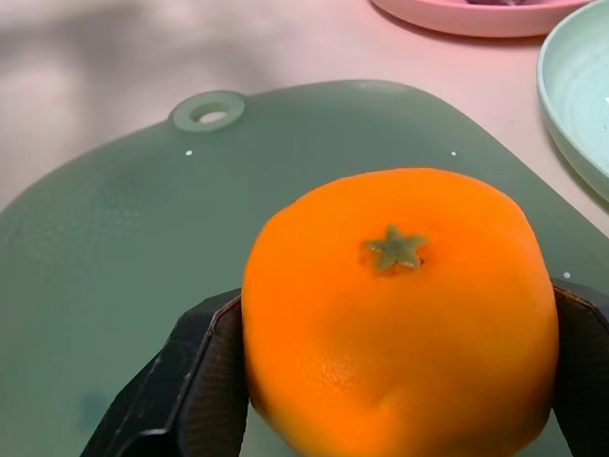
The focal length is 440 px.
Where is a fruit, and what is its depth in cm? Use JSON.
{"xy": [399, 303], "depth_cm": 6.9}
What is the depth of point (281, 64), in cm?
24.3
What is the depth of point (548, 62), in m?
0.21
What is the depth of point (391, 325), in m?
0.07
